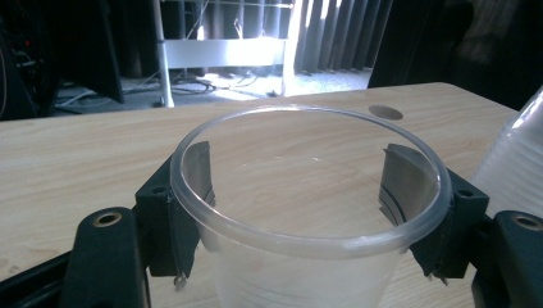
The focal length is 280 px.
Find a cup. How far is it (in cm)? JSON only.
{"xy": [306, 245], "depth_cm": 5.6}
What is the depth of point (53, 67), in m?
1.50
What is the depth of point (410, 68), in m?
1.34
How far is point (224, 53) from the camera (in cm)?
155.6
